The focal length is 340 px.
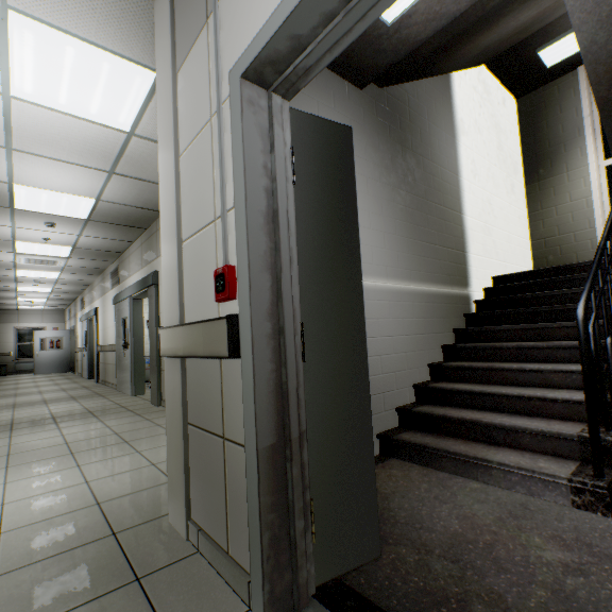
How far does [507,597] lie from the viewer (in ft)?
4.23

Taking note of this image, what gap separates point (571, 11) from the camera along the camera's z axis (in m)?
2.29

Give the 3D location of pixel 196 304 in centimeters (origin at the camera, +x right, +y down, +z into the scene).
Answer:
(-58, -1, 176)

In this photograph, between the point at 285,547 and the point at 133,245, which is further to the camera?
the point at 133,245

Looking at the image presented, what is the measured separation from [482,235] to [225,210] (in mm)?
4372

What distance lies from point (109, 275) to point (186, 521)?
911 cm

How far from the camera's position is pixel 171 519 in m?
1.93

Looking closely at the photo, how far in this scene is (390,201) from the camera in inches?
135

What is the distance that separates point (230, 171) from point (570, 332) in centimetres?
333

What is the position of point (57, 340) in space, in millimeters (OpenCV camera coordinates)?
(-13482, 1888, 18142)

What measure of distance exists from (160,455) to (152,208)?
4.03 metres

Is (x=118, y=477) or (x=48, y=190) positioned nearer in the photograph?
(x=118, y=477)

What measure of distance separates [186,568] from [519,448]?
2.23 meters

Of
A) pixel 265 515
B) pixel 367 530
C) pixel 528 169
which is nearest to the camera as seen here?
pixel 265 515

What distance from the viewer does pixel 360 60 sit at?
2.95 meters

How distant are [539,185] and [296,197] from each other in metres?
6.24

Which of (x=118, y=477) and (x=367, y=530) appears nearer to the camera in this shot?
(x=367, y=530)

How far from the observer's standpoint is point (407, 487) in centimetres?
226

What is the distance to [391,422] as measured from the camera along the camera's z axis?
10.1 ft

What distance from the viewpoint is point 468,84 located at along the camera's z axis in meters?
4.99

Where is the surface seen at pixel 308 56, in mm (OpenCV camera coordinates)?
(8, -922, 1288)

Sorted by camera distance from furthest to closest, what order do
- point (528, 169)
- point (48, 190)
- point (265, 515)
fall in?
point (528, 169) → point (48, 190) → point (265, 515)

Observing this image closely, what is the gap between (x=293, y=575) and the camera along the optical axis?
1281 mm
